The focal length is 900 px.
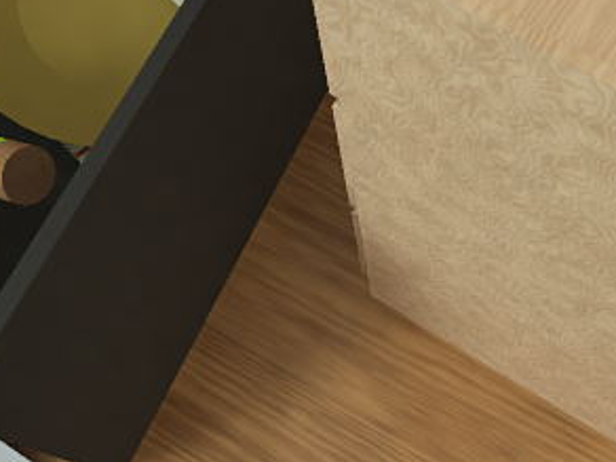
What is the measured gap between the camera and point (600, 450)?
0.542 metres

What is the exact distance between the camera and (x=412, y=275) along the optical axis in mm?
498

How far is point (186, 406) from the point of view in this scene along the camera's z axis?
1.917 ft

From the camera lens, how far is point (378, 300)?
59.4cm

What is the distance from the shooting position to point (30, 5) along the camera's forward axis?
622 mm

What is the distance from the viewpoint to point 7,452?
0.569 meters

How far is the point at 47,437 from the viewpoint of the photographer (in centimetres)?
45.6

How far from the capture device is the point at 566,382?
1.627ft
